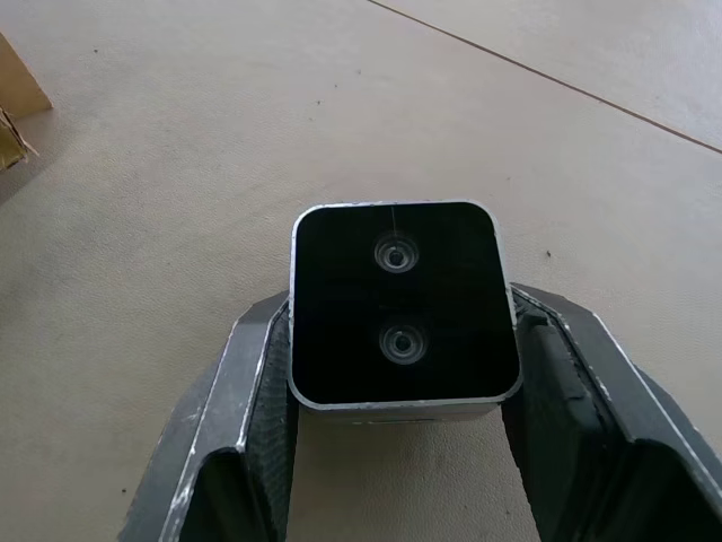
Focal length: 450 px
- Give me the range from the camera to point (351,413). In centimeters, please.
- 8 centimeters.
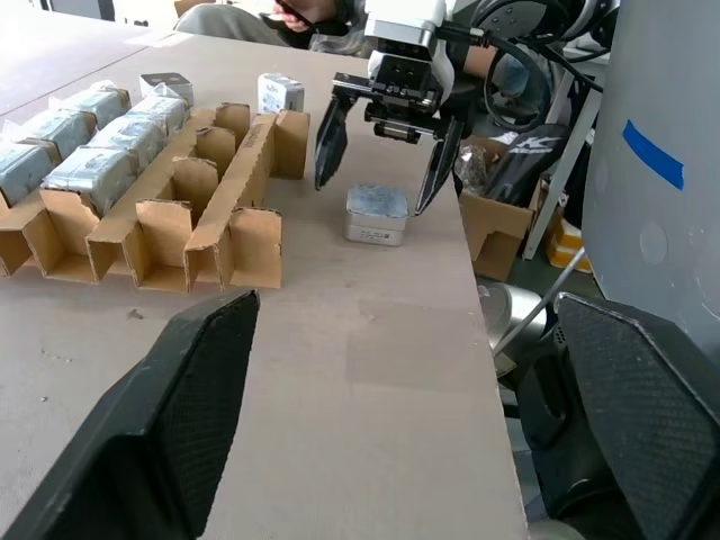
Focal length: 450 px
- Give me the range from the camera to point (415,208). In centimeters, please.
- 33 centimeters.
